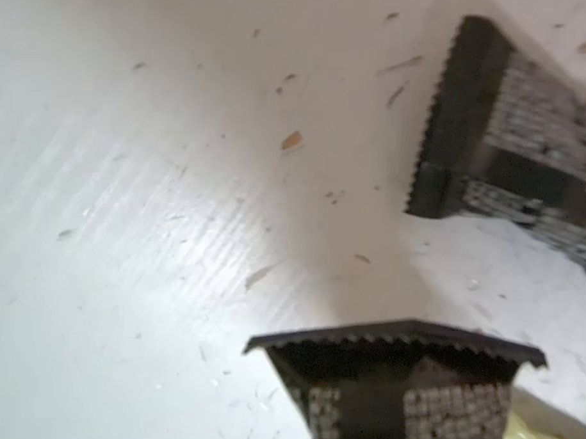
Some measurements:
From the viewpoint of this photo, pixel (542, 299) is 131mm away.
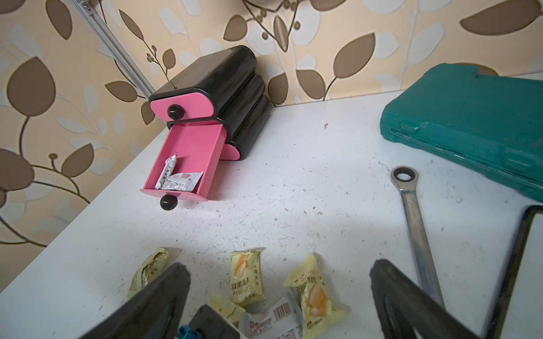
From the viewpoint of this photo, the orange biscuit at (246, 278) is 265mm away.
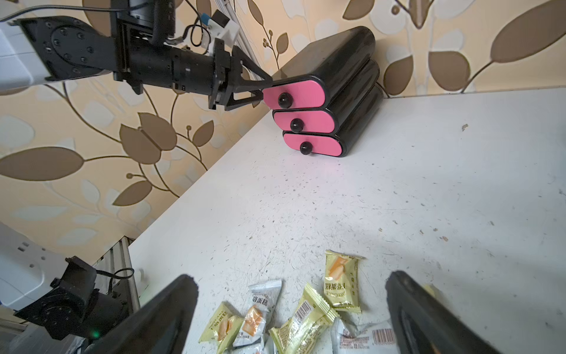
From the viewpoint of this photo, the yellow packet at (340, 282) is 258mm away.
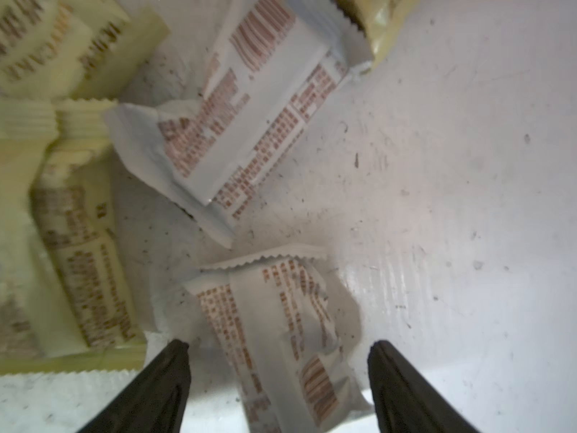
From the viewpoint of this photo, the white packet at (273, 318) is 83mm away.
